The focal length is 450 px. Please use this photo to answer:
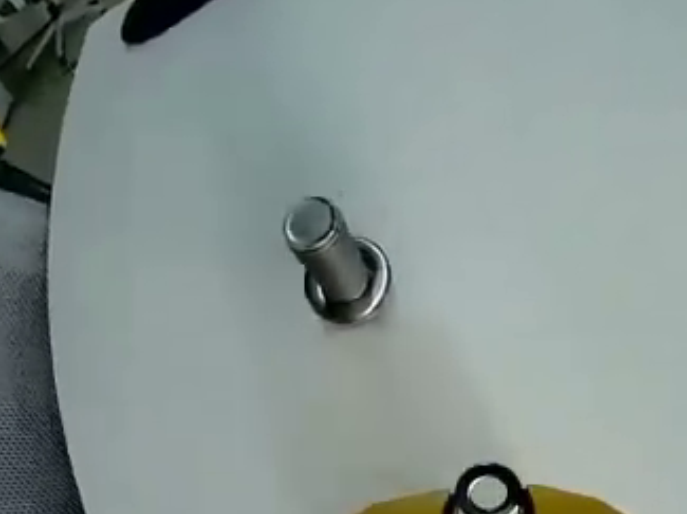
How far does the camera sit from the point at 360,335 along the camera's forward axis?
0.19m

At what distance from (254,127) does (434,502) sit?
22.4cm

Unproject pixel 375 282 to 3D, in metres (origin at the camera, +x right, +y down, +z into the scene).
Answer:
(0.013, 0.010, 0.181)

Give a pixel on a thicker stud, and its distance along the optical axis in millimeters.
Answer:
(326, 261), 147 millimeters

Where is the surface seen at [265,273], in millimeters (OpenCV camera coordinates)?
(-38, 8, 214)

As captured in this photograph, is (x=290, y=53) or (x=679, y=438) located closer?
(x=679, y=438)

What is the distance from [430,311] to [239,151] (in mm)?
145

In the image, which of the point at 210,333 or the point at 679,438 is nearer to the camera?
the point at 679,438

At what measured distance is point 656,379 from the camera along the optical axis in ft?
0.49

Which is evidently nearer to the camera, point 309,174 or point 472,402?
point 472,402

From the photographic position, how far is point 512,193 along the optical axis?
201mm

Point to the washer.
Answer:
(487,493)

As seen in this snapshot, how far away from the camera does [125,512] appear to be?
185mm

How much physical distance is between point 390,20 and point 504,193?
6.22 inches

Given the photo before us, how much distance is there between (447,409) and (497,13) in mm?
252

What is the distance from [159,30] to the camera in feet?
1.11

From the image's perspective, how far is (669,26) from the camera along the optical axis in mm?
232

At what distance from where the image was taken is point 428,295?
191 millimetres

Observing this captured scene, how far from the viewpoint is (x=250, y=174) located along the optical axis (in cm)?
24.2
